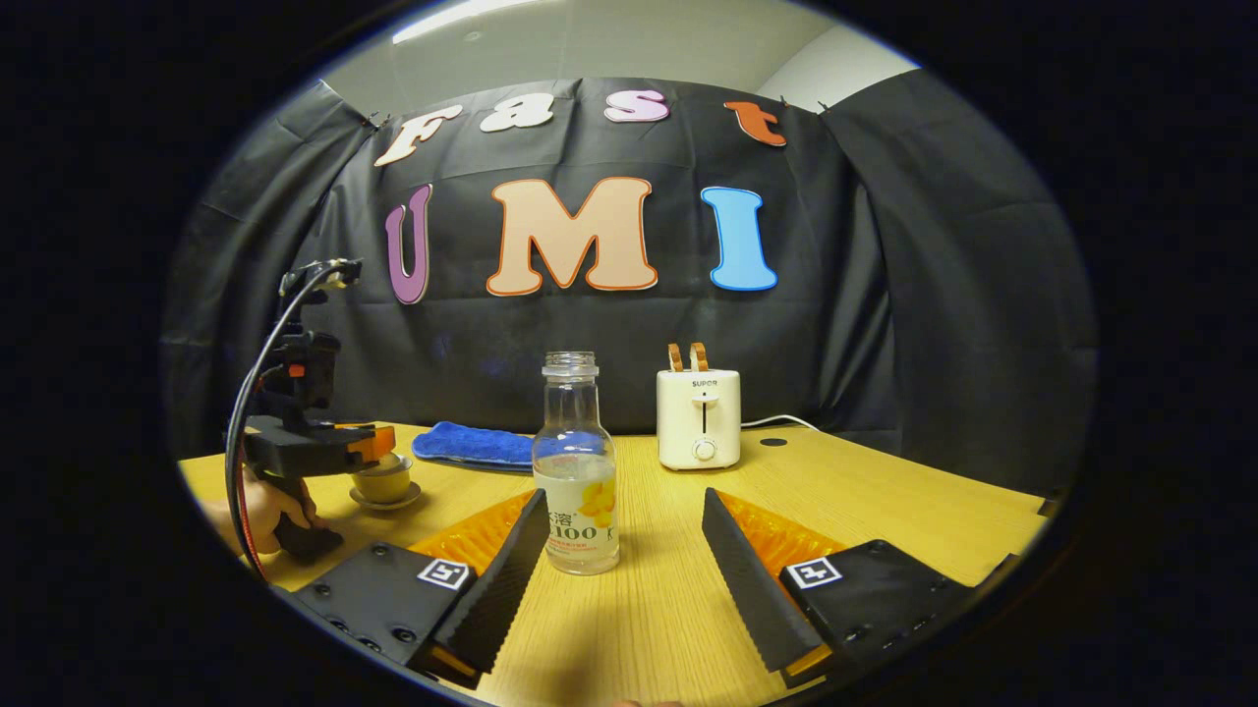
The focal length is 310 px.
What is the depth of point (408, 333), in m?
0.713
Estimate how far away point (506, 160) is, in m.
0.691
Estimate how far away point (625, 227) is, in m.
0.726
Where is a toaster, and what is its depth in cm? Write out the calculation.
Position in the image: (699, 418)
Endpoints: (657, 407), (741, 407)
Span in the image = 741 − 657 = 84 px
Physical span ≈ 14.7 cm
Depth = focal length × physical span / span in the image = 310 × 14.7 / 84 = 54.2 cm
